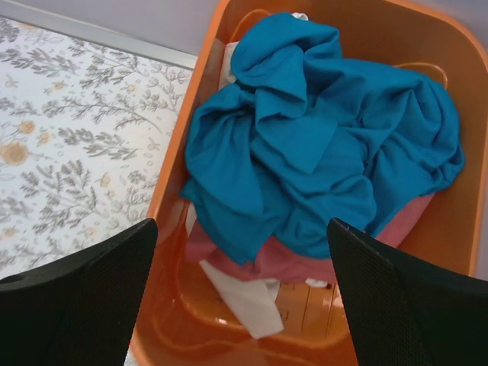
The forward distance from the fingertips along the approach axis to the teal-blue cloth at column 319, row 136 is 106mm.
Relative to my fingers, the teal-blue cloth at column 319, row 136 is on my right.
